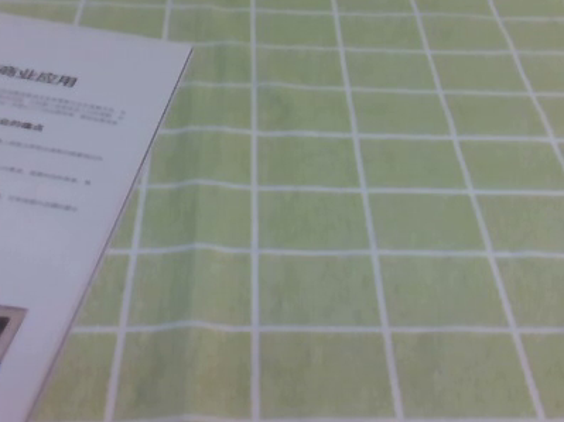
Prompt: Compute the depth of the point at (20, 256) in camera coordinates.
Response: 332 mm

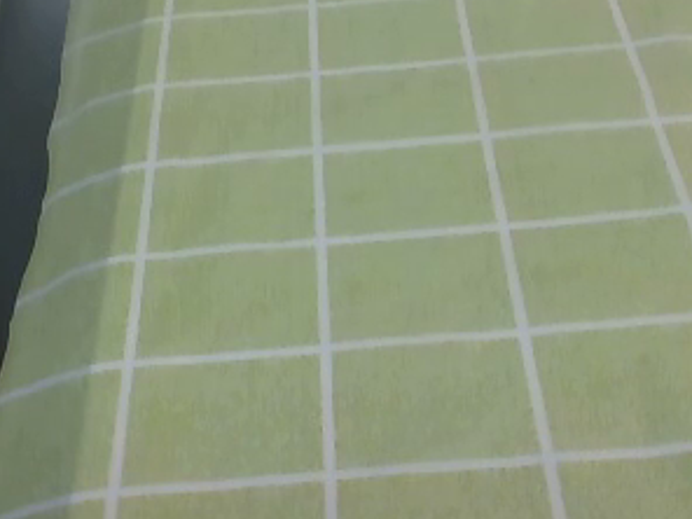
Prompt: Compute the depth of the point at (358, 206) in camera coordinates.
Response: 390 mm

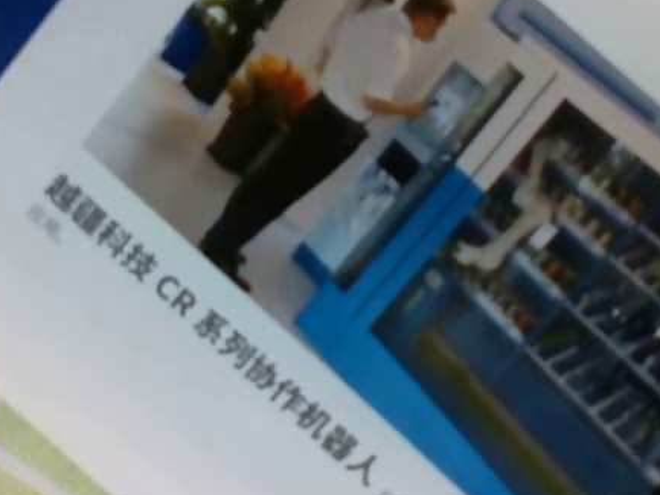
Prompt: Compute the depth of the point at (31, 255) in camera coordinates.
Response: 146 mm

